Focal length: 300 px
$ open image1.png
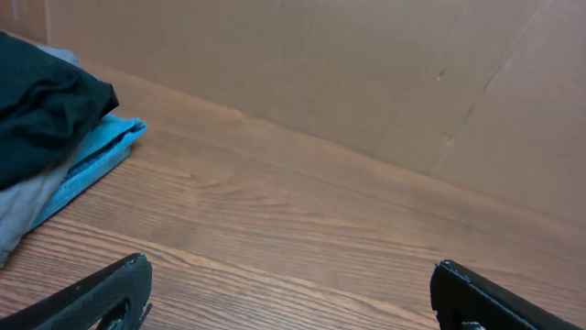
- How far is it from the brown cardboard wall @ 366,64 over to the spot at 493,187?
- About 438 mm.
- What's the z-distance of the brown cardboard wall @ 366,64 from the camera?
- About 564 mm.
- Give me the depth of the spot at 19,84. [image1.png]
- About 227 mm.
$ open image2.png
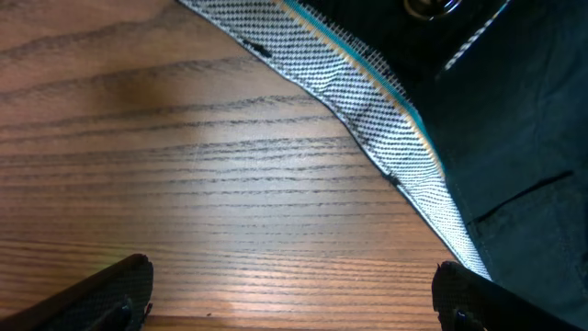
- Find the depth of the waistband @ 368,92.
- About 111 mm.
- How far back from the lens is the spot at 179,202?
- About 138 mm.
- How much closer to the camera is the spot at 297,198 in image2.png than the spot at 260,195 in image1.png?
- 260 mm.
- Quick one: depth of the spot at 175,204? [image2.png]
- About 139 mm.
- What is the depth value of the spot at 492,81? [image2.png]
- About 114 mm.
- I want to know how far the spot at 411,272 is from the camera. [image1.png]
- About 377 mm.
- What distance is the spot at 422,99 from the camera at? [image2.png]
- About 117 mm.
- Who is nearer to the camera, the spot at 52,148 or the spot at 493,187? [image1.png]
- The spot at 52,148.
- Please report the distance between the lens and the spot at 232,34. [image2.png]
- About 99 mm.
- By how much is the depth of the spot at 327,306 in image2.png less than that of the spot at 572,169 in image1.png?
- 488 mm.
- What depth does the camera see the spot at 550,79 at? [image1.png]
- About 581 mm.
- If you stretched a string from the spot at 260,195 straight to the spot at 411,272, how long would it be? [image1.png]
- About 218 mm.
